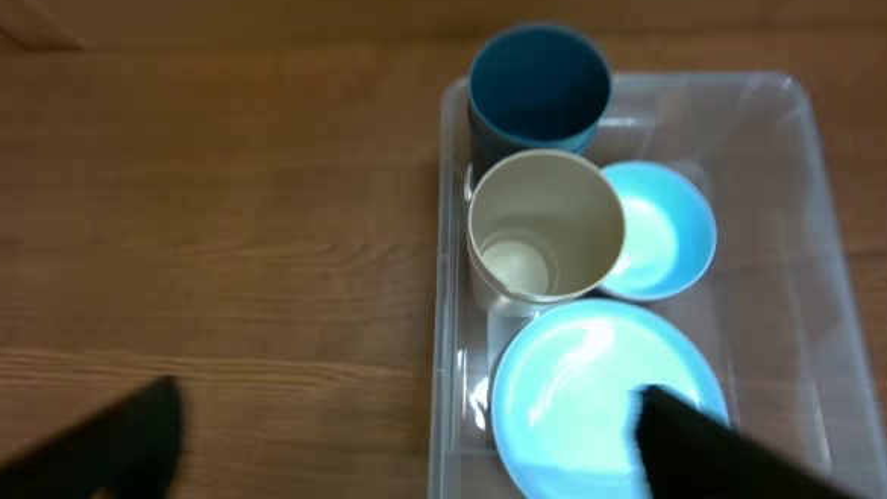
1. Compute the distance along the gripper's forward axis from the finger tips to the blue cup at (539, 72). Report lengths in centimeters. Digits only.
29.5
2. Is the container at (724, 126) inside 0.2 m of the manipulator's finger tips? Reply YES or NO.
NO
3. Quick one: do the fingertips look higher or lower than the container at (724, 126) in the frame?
lower
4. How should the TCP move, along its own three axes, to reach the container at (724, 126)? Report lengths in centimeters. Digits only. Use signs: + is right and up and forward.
27.2, -3.7, 35.4
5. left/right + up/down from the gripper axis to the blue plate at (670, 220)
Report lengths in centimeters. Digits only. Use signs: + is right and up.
23.6, -12.0
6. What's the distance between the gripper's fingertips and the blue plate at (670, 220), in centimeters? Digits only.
42.8
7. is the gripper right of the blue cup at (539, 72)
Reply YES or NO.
NO
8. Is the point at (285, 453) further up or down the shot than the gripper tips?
down
